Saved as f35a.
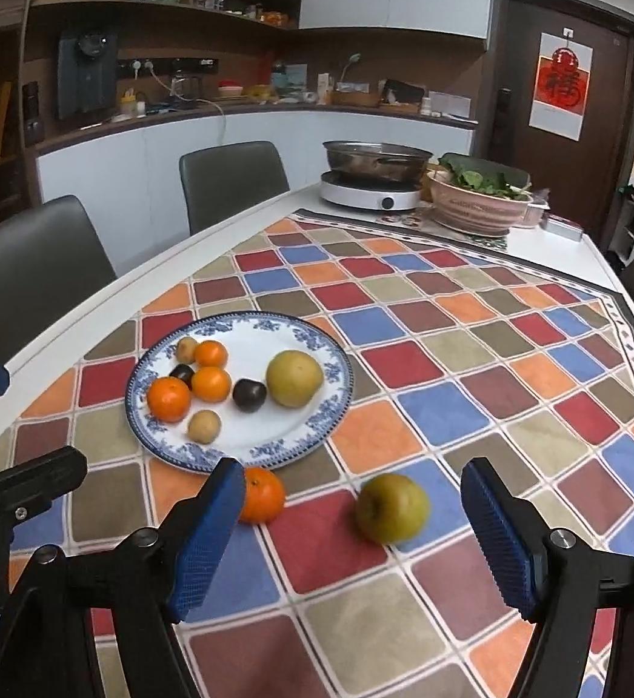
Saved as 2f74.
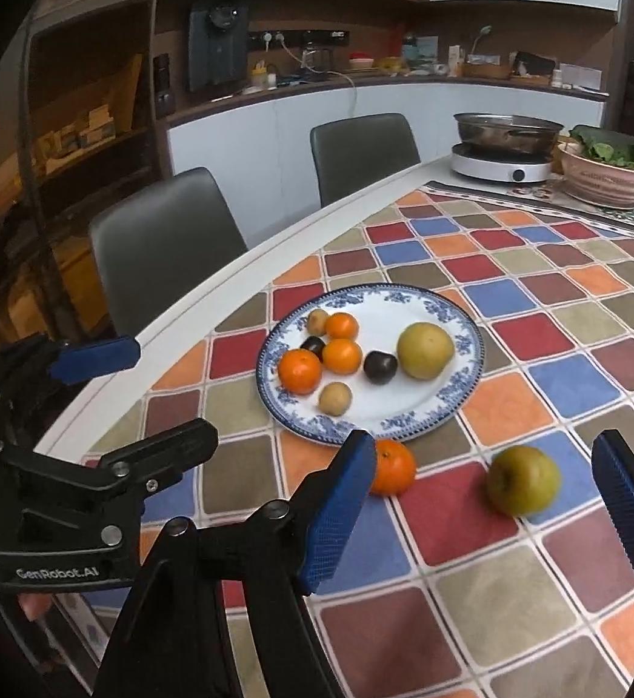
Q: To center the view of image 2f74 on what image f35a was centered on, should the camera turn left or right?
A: right
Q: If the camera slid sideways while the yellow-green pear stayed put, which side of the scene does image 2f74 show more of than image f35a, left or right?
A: left
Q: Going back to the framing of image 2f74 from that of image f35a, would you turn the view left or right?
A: left
